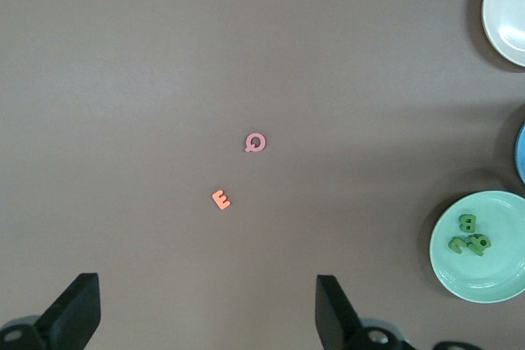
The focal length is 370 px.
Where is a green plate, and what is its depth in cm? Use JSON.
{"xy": [491, 278], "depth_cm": 65.2}
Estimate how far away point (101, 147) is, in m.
0.65
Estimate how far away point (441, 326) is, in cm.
67.0
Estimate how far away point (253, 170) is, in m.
0.65
